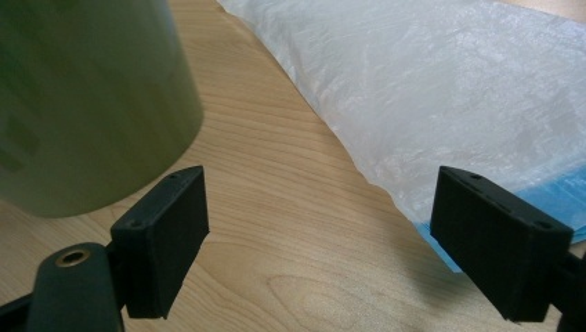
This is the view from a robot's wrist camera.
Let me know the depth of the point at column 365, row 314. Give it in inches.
Roughly 5.0 in
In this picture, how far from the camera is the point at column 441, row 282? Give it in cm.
Roughly 13.0 cm
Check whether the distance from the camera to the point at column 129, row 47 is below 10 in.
Yes
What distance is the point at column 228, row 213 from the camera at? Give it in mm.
Roughly 180 mm
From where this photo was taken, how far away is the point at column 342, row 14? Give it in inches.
Roughly 14.2 in
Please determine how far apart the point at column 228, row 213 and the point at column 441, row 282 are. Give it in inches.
Roughly 4.6 in
